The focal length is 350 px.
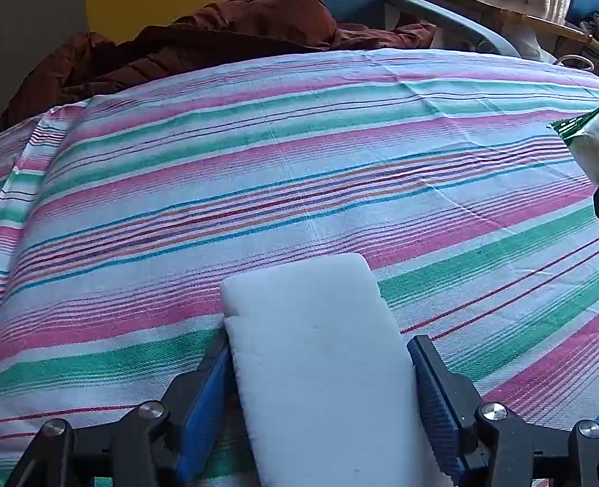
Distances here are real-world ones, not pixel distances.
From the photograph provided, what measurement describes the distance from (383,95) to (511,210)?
0.485 ft

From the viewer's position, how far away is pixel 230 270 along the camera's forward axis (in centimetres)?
15.1

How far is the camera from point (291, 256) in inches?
6.13

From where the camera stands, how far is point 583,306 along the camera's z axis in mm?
130

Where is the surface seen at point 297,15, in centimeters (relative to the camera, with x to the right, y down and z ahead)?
(-0.7, -31.2, 40.3)

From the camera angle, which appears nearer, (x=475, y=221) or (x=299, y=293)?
(x=299, y=293)

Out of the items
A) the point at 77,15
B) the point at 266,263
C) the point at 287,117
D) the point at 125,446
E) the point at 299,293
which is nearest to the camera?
the point at 125,446

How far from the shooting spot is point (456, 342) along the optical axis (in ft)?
0.408

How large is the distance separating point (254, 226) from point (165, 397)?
0.333 ft

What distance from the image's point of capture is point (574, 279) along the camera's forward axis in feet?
0.464

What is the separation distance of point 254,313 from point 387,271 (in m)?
0.065

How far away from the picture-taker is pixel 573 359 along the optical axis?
11.2 cm

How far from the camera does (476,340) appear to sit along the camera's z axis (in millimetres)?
124

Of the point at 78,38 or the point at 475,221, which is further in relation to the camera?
the point at 78,38

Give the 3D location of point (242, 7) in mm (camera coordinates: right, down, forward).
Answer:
(-85, -330, 403)

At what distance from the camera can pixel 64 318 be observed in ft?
0.435

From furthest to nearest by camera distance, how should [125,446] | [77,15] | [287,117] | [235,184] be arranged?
[77,15] > [287,117] > [235,184] > [125,446]

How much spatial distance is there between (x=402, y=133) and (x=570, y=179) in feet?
0.447

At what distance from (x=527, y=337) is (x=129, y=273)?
18.2 cm

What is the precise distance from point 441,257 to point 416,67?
0.252 m

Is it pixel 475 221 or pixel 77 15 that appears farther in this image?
pixel 77 15

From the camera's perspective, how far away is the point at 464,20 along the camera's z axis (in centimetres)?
55.8

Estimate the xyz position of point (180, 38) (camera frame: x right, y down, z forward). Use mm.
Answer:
(-159, -266, 379)
